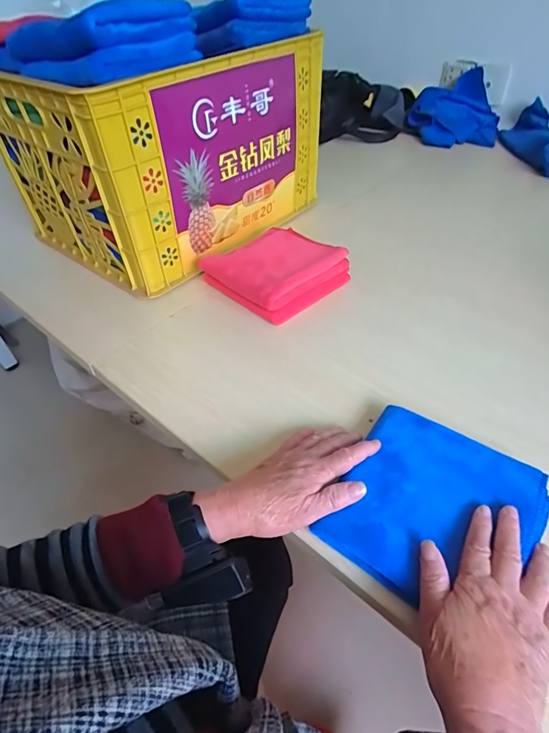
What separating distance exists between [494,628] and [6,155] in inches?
38.94

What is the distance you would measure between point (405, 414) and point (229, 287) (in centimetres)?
31.7

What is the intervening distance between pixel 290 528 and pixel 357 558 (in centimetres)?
6.2

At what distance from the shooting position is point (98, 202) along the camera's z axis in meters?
0.626

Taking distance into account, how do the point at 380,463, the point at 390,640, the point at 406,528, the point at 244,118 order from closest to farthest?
the point at 406,528 → the point at 380,463 → the point at 244,118 → the point at 390,640

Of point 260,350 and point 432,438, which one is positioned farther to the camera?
point 260,350

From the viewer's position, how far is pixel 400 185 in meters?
0.989

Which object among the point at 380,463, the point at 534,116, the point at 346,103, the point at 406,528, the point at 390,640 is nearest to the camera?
the point at 406,528

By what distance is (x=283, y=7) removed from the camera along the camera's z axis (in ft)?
2.334

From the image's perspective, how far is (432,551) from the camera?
1.113 feet

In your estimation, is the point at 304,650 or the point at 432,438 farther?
the point at 304,650

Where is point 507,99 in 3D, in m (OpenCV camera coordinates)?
(0.686, -0.783, 1.242)

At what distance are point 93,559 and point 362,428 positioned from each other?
0.295m

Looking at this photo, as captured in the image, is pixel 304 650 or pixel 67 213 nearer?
pixel 67 213

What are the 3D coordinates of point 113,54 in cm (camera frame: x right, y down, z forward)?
(-19.7, -38.1, 51.6)

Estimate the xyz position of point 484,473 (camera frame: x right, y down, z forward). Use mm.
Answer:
(198, 102, 400)

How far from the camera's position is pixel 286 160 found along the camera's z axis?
0.806m

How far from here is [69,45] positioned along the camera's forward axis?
52.4 centimetres

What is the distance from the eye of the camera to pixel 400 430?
0.441 m

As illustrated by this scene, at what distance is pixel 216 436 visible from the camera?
476 mm

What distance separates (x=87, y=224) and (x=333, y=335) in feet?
1.446

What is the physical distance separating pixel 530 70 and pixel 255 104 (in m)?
0.980

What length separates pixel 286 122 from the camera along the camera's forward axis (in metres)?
0.757
